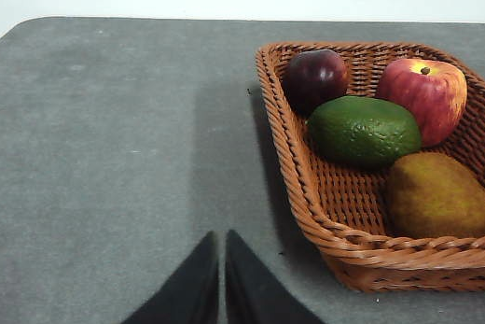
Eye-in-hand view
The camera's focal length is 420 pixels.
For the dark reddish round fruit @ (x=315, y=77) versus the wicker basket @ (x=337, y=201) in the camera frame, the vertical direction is up.
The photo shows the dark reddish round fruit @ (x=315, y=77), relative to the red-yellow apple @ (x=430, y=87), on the left.
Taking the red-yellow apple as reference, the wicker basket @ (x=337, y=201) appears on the left side in the photo.
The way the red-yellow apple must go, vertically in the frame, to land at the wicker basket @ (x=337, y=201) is down.
